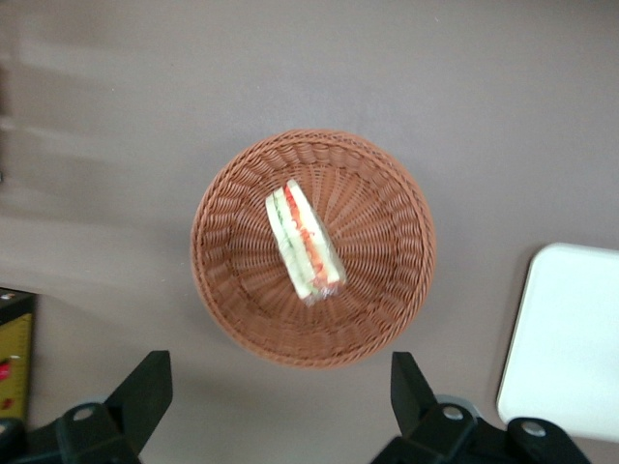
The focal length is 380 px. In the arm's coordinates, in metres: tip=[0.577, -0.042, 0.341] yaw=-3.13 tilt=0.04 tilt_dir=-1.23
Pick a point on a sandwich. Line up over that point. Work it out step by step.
Sandwich: at (305, 242)
Spot straight below the gripper: (302, 260)
Error right in the image ≈ 0.002 m
Error up in the image ≈ 0.017 m
Image right, in the arm's axes = (cos(yaw), sin(yaw)) = (cos(-3.13), sin(-3.13)) = (-1.000, -0.012)
Image up, in the arm's axes = (-sin(yaw), cos(yaw)) = (0.012, -1.000)
Move = error right × image right + error up × image up = 0.002 × (-1.000, -0.012) + 0.017 × (0.012, -1.000) = (-0.002, -0.017) m
New position = tip + move = (0.577, -0.042) + (-0.002, -0.017) = (0.575, -0.059) m
Length of the move = √((-0.002)² + (-0.017)²) = 0.017 m
Lined up before the move (within 0.02 m)? 0.017 < 0.02, so yes
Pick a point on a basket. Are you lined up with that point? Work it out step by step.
Basket: at (387, 289)
Spot straight below the gripper: (302, 260)
Error right in the image ≈ 0.107 m
Error up in the image ≈ -0.059 m
Image right, in the arm's axes = (cos(yaw), sin(yaw)) = (cos(-3.13), sin(-3.13)) = (-1.000, -0.012)
Image up, in the arm's axes = (-sin(yaw), cos(yaw)) = (0.012, -1.000)
Move = error right × image right + error up × image up = 0.107 × (-1.000, -0.012) + (-0.059) × (0.012, -1.000) = (-0.108, 0.058) m
New position = tip + move = (0.577, -0.042) + (-0.108, 0.058) = (0.469, 0.016) m
Length of the move = √((-0.108)² + 0.058²) = 0.123 m
Lined up (within 0.02 m)? 0.123 ≥ 0.02, so no
